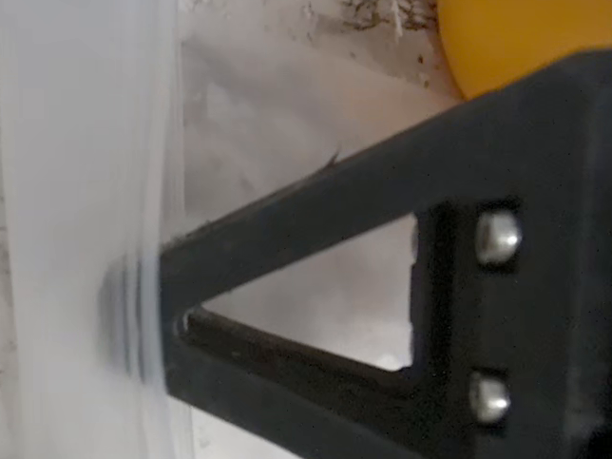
Depth of the spot at <316, 48> from the viewer? In cm, please. Round it. Just the number.
Answer:
21
Camera-to-spot at <406, 33> range? In cm, please. Round it. Just the number.
Answer:
25
How far does the spot at <204, 403> lie from the point of view of this shot? In cm, please. Round it. Just the number.
Answer:
12
Looking at this photo, is the spot at <424, 49> farther from the camera than the spot at <214, 42>?
Answer:
Yes
nearer the camera? the spot at <457, 241> or the spot at <245, 113>
Answer:
spot at <457, 241>
